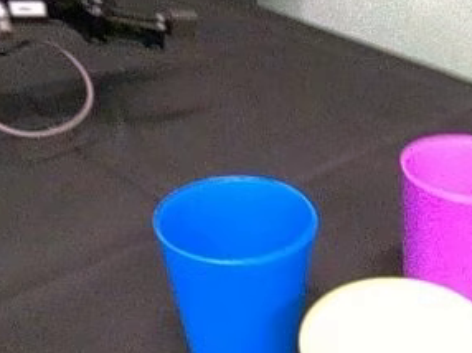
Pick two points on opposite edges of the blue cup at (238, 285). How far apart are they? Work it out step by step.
Actual size ≈ 5.5 cm
Endpoints: (168, 272), (304, 298)
Size in pixels = √((304 − 168)² + (298 − 272)²) = 138 px
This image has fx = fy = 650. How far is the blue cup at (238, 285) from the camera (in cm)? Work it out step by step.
Depth = focal length × actual size / size in pixels = 650 × 5.5 / 138 = 25.9 cm
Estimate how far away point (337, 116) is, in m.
0.544
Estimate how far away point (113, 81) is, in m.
0.587
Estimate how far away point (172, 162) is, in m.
0.468
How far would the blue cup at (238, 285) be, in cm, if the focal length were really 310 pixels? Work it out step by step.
Depth = focal length × actual size / size in pixels = 310 × 5.5 / 138 = 12.4 cm
